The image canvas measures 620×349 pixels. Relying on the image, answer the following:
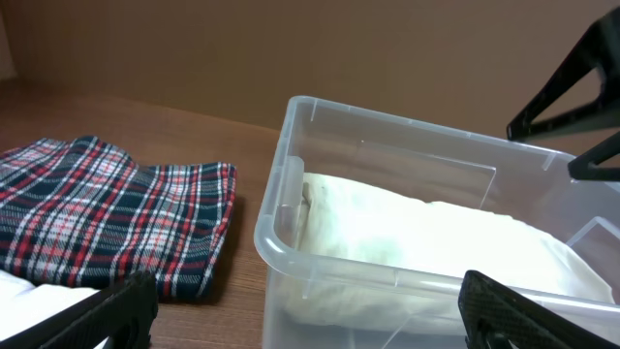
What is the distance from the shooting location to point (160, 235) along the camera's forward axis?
27.3 centimetres

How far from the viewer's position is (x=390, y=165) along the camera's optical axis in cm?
41.7

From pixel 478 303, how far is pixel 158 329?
0.800ft

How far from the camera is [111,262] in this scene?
9.88 inches

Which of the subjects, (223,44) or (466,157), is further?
(223,44)

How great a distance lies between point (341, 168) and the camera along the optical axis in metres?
0.421

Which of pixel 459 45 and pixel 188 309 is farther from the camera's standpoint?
pixel 459 45

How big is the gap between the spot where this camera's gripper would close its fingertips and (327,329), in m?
0.125

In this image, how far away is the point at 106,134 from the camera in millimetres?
475

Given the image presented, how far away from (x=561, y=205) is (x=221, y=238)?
423 mm

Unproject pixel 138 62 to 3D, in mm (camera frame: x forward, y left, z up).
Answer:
(563, 313, 204)

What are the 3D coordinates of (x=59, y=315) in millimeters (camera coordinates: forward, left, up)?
(66, 53, -30)

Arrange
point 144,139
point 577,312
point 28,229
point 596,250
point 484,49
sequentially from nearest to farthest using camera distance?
1. point 577,312
2. point 28,229
3. point 596,250
4. point 144,139
5. point 484,49

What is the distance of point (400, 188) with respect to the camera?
0.436 metres

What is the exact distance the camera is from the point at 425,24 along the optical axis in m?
0.512

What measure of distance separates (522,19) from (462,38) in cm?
9.4

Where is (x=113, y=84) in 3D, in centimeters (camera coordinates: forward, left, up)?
(58.6, 37.1, 17.0)

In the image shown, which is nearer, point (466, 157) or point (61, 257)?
point (61, 257)

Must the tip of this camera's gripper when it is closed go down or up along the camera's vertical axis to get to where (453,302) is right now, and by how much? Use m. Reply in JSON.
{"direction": "down", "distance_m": 0.035}

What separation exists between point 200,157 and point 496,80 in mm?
522

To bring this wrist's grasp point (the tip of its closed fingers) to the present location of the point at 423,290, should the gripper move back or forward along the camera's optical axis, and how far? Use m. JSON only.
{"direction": "forward", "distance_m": 0.063}

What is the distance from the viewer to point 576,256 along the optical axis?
0.358 meters

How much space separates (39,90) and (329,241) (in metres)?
0.606

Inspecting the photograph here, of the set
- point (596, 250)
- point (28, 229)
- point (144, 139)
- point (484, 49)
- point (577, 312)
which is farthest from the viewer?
point (484, 49)

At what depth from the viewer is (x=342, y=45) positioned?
1.753 ft

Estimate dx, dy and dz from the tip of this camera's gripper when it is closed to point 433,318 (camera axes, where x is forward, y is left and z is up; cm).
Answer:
(9.2, -7.4, -5.2)

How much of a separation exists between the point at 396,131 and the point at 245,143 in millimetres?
266
